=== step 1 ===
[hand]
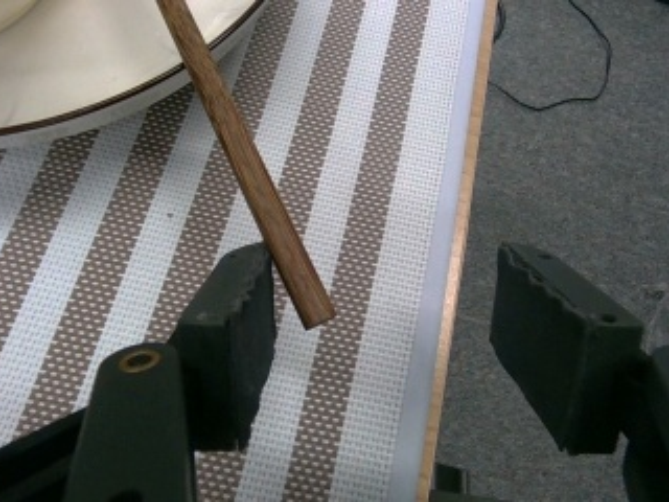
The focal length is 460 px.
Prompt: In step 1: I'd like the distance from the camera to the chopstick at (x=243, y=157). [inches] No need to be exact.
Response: ~4 inches

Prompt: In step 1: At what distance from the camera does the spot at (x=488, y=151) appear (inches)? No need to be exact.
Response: ~35 inches

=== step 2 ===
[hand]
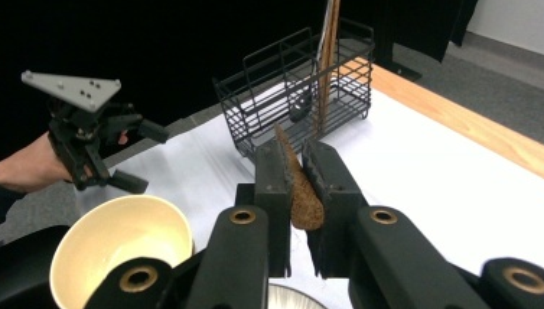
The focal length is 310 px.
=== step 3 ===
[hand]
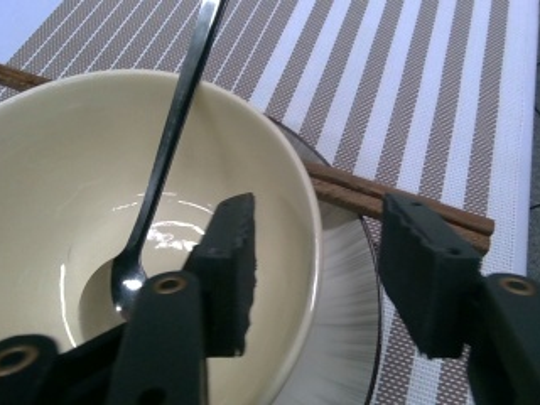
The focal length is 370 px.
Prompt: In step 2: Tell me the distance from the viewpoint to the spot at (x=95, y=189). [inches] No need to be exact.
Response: ~19 inches

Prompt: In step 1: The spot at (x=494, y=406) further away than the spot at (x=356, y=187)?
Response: yes

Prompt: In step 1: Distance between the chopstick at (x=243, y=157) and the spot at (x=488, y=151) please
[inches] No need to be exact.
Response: ~35 inches

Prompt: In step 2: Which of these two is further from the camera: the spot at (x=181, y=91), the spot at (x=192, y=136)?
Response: the spot at (x=181, y=91)

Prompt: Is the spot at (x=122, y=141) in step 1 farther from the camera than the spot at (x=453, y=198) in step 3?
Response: no

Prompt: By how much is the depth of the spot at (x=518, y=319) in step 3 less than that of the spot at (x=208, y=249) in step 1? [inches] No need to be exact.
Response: 3 inches

